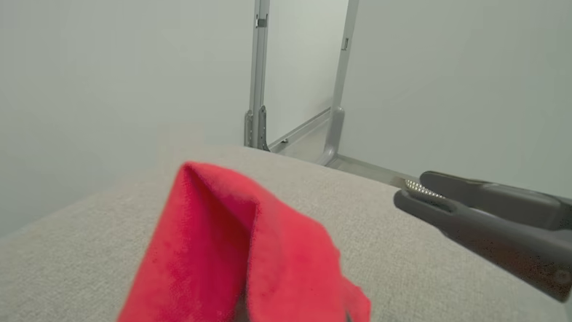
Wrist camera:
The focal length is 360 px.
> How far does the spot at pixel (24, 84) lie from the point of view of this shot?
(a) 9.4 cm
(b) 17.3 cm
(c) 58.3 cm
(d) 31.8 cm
c
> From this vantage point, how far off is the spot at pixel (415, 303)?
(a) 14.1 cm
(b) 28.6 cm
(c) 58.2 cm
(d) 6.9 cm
b
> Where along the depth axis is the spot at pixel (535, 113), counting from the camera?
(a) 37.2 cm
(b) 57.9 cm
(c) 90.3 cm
c
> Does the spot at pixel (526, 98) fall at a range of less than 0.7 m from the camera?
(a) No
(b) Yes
a
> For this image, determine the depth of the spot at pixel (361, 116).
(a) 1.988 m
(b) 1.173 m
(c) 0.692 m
b
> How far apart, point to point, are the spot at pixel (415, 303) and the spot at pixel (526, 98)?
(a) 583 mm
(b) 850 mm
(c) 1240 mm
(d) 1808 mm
b
